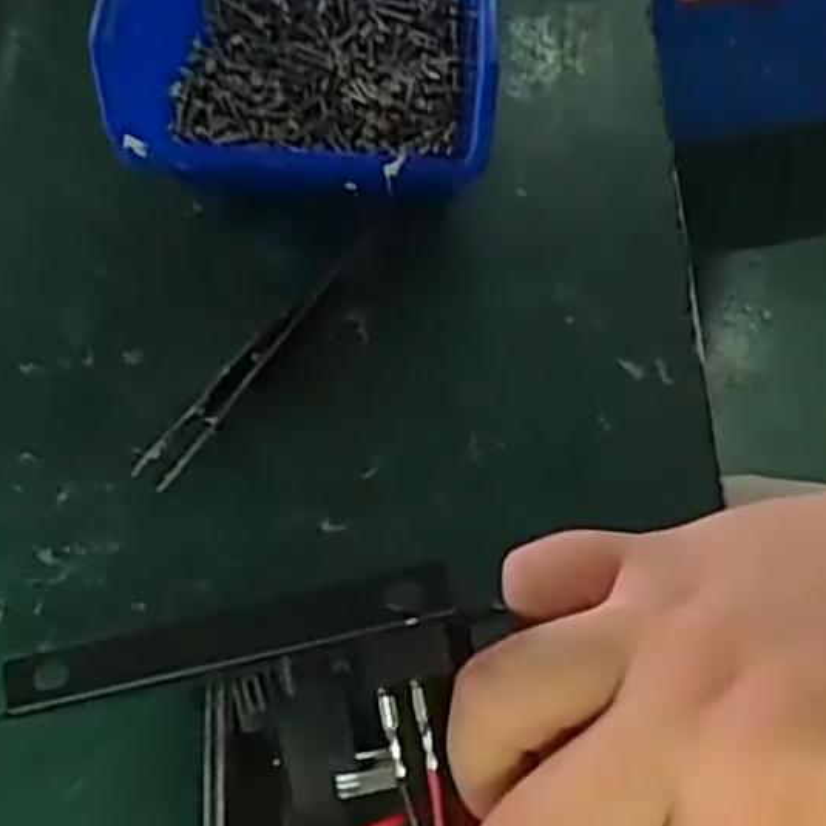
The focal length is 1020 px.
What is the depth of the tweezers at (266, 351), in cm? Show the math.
Edges: (381, 225), (138, 477)
True size across the view ≈ 11.2 cm
Size in the image = √((381 − 138)² + (477 − 225)²) = 350 px
Depth = focal length × true size ÷ size in the image = 1020 × 11.2 ÷ 350 = 32.6 cm
